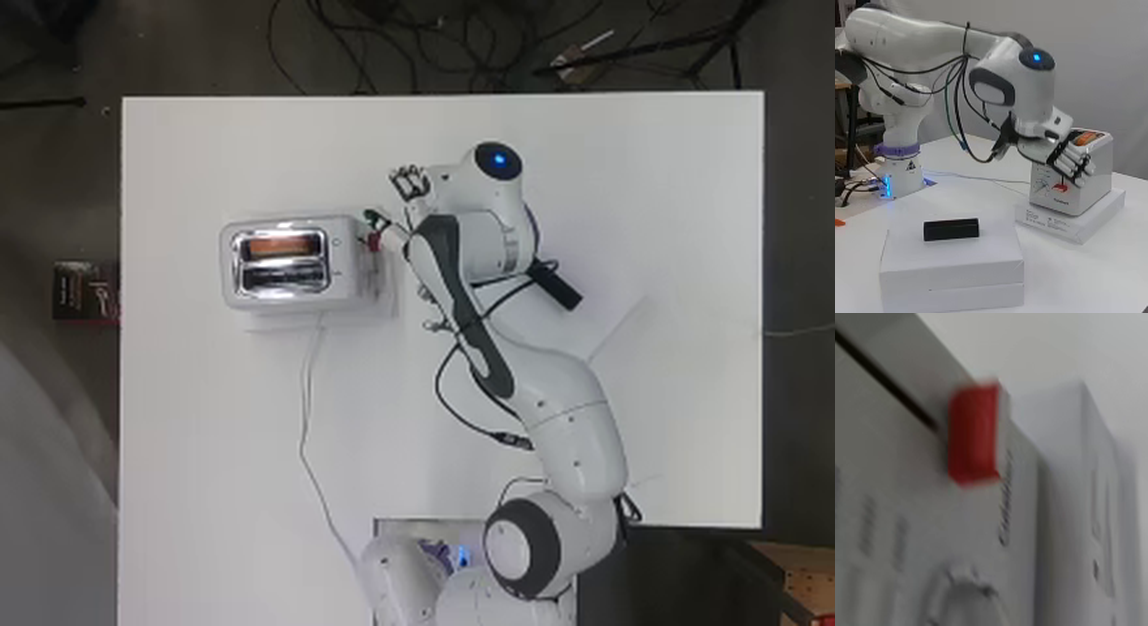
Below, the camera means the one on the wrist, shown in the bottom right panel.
Of point (1121, 494) and point (875, 599), the more remote from the camera is point (1121, 494).
The depth of point (853, 369) is 13.5 cm.
From the lens, point (907, 480) is about 14.8 cm away.
